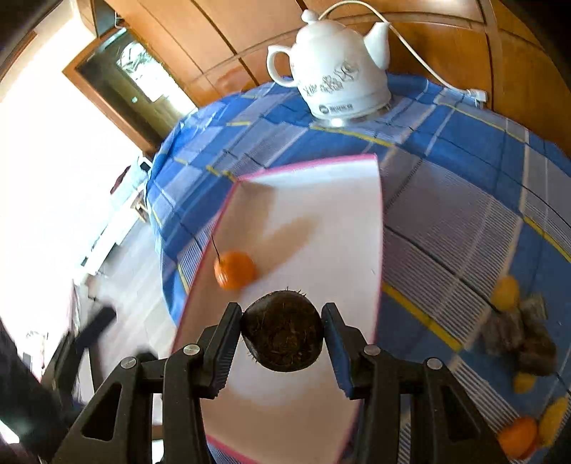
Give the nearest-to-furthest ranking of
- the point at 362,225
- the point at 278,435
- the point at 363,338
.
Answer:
the point at 363,338
the point at 278,435
the point at 362,225

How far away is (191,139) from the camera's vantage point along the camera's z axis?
665 mm

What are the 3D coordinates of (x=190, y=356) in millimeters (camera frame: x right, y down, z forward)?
(-34, 40, 71)

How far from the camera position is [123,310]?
4.684 ft

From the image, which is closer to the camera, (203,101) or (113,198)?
(203,101)

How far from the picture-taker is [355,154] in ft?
0.825

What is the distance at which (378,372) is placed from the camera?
0.206 feet

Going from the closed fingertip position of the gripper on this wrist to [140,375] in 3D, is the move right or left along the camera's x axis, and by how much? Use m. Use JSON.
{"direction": "left", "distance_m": 0.054}

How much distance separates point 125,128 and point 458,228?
9.368 feet

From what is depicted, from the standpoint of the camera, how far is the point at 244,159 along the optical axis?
347mm

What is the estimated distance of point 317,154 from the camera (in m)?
0.285

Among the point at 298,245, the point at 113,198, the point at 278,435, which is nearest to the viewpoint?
the point at 278,435

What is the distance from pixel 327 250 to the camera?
0.670 ft

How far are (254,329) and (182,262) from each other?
0.814ft

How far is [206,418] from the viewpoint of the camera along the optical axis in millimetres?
169

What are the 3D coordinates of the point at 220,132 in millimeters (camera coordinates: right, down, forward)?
(-171, -328, 537)

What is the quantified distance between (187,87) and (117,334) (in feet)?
6.306

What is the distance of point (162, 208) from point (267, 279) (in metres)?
0.384

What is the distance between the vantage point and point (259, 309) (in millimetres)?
107

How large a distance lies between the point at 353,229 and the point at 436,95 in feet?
1.071

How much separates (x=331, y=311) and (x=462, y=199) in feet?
0.606

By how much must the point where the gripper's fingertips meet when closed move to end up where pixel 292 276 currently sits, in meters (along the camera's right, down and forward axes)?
(0.010, -0.011, 0.079)

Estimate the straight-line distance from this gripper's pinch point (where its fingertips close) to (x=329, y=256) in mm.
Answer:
89

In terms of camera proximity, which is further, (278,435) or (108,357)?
(108,357)

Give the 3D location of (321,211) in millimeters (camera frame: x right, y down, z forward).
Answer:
(43, -41, 229)

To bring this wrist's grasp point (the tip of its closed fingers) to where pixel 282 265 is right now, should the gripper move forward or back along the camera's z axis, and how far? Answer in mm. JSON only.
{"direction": "forward", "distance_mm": 90}

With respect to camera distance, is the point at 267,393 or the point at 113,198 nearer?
the point at 267,393
